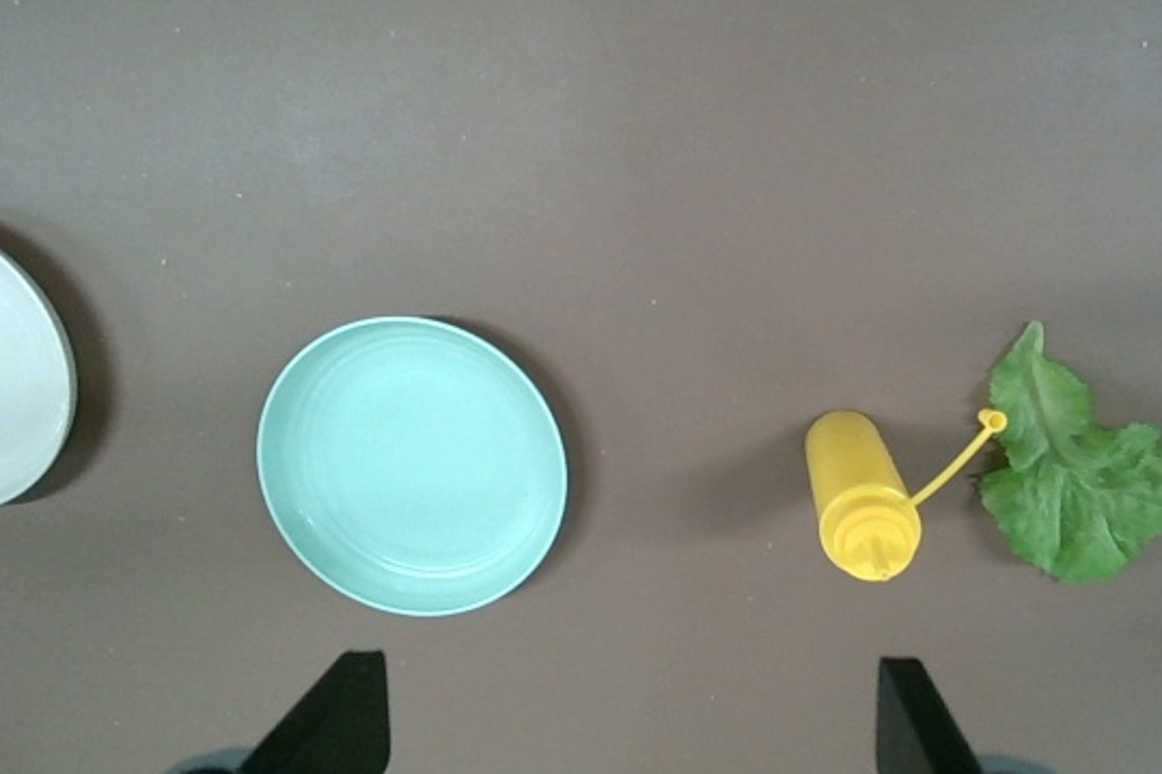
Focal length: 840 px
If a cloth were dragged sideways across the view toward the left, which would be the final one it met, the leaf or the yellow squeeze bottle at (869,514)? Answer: the yellow squeeze bottle
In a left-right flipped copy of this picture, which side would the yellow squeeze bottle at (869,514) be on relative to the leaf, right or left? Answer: right
